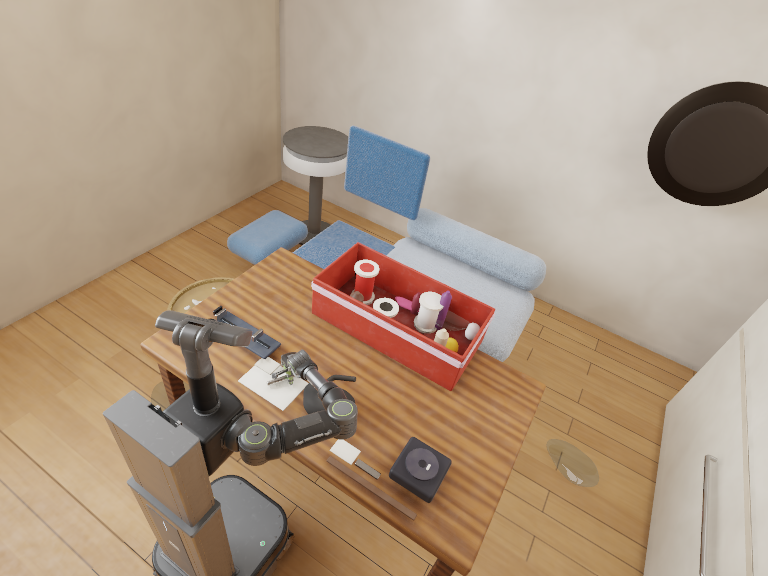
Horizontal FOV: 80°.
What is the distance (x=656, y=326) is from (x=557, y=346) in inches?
26.78

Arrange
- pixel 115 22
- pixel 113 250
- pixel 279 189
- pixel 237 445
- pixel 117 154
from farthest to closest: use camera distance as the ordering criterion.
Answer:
pixel 279 189, pixel 113 250, pixel 117 154, pixel 115 22, pixel 237 445

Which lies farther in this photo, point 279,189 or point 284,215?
point 279,189

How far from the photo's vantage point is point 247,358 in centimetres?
181.2

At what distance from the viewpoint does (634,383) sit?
2966mm

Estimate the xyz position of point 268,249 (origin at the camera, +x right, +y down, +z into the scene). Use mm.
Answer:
(-751, -250, 2973)

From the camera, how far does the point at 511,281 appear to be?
266.8 centimetres

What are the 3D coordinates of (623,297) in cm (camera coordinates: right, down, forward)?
(163.3, 6.5, 311.9)

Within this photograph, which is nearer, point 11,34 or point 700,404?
point 11,34

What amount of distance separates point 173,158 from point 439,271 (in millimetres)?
1969

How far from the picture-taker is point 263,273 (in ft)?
7.197

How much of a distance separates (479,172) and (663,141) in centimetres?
115.5

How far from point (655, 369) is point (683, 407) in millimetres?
541

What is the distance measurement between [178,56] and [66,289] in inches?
63.13

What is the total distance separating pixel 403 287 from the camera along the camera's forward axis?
2120 millimetres

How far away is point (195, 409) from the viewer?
1.233 metres

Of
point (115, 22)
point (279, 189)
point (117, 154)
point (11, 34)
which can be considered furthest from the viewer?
point (279, 189)

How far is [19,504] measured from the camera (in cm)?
196.5

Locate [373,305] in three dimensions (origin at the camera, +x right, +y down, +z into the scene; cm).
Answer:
(-4.4, 7.4, 193.4)

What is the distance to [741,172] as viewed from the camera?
2.199 meters

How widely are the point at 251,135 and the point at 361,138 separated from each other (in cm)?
147.7

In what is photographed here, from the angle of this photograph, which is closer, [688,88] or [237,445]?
[237,445]

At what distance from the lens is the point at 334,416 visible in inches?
51.57
